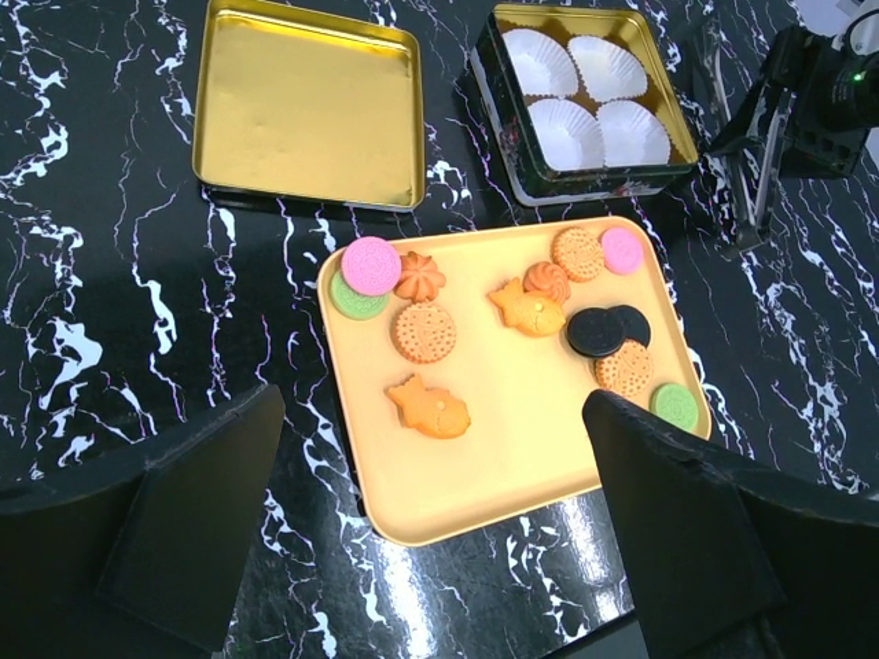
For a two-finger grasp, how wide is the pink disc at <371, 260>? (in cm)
My estimate is 4.3 cm.

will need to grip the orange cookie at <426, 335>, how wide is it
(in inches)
About 1.9 in.

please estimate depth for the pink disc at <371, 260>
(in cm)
Maybe 39.6 cm.

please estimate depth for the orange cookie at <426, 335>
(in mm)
About 404 mm.

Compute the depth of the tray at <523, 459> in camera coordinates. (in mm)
Depth: 410 mm.

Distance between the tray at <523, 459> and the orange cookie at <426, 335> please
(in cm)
Close to 12.0 cm.

